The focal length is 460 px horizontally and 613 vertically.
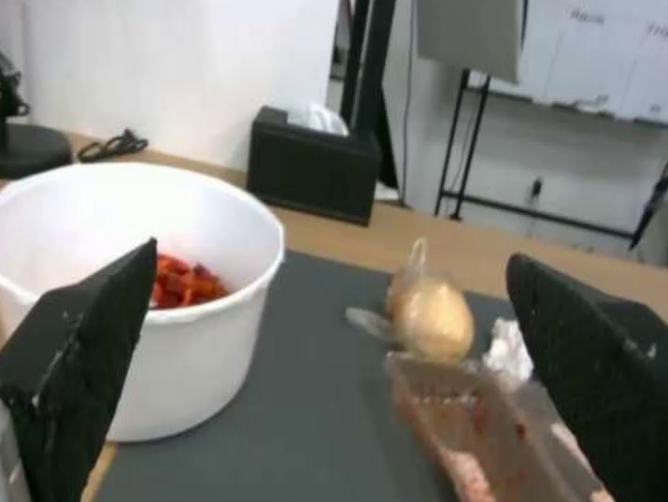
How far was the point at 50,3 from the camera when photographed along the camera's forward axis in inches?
29.32

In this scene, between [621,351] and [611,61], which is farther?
[611,61]

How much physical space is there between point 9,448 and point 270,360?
34.6 cm

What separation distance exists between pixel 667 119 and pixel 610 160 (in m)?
0.34

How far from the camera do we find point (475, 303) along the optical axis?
59.3cm

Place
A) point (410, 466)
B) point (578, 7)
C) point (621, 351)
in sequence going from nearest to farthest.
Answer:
point (621, 351) → point (410, 466) → point (578, 7)

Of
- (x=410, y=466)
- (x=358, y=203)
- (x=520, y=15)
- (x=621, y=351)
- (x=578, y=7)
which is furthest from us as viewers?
(x=578, y=7)

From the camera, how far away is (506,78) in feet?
5.89

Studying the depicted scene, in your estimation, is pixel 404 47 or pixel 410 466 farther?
pixel 404 47

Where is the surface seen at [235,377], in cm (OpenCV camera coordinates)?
(-7.6, 7.3, 34.3)

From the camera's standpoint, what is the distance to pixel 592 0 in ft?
8.91

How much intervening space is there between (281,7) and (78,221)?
1.563ft

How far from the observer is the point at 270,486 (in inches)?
12.00

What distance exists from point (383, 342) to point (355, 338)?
0.03 m

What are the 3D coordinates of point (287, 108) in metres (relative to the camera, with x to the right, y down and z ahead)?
(-0.083, -0.187, 0.799)

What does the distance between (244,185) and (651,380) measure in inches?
28.46

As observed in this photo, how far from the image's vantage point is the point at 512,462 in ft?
1.18

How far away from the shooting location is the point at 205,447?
316mm

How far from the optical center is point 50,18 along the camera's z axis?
0.75 meters

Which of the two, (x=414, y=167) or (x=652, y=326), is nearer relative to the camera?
(x=652, y=326)

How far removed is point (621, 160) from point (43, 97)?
3.38 metres

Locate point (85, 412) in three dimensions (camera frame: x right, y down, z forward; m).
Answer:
(-0.051, 0.025, 0.088)

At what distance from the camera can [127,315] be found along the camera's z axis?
4.17 inches
